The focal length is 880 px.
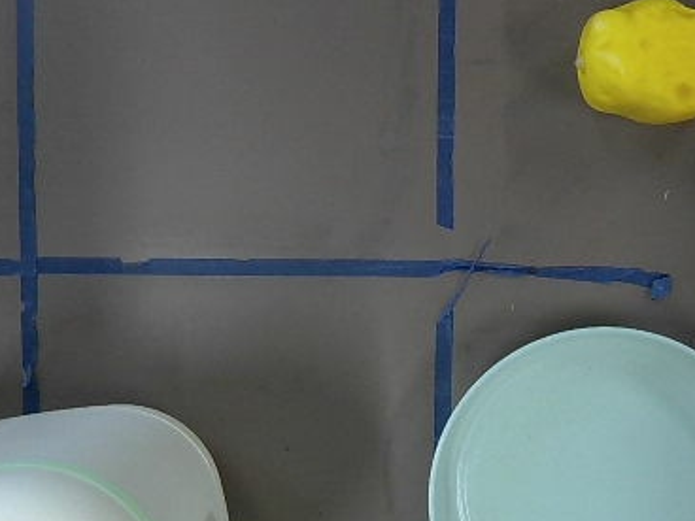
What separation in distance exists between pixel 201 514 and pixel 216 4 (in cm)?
28.4

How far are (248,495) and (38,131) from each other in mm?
248

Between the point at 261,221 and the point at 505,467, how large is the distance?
0.203 m

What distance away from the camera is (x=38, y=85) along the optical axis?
1.728 ft

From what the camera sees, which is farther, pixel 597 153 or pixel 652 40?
pixel 597 153

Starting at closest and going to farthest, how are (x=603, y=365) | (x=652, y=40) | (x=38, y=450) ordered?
(x=38, y=450) → (x=652, y=40) → (x=603, y=365)

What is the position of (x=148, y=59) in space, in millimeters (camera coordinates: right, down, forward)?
(-115, -117, 521)

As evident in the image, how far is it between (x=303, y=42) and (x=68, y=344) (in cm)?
22.6

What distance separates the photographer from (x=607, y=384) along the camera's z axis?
50.2cm

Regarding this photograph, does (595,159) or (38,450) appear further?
(595,159)

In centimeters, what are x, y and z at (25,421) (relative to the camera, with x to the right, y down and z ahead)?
(-17.1, 8.6, 48.1)

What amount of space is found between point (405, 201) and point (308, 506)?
19.3 cm

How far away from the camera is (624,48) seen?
0.454 m

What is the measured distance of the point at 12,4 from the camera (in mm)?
524

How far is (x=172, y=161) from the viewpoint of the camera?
1.720 ft

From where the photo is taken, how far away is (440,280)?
20.35 inches

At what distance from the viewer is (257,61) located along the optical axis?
51.6cm

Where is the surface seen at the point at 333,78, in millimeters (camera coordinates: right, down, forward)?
(-8, -106, 513)

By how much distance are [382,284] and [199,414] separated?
0.135m

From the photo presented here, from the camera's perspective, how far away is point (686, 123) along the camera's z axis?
0.499 m

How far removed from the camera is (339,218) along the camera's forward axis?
1.703 feet

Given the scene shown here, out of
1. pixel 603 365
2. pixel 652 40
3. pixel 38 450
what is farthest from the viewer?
pixel 603 365

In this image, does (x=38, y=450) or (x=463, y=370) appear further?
(x=463, y=370)
